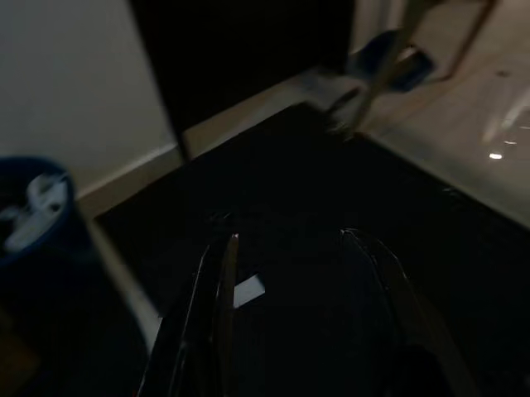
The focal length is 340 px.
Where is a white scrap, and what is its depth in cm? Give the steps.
Pixel: (248, 290)
Edge pixels: (241, 283), (250, 300)
Span in pixels = √((250 − 241)² + (300 − 283)²) = 19 px
True span ≈ 4.9 cm
Distance = focal length × true span ÷ span in pixels = 340 × 4.9 ÷ 19 = 87.7 cm
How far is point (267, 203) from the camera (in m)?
1.00
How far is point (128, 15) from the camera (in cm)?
80.5
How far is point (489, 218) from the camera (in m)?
0.92
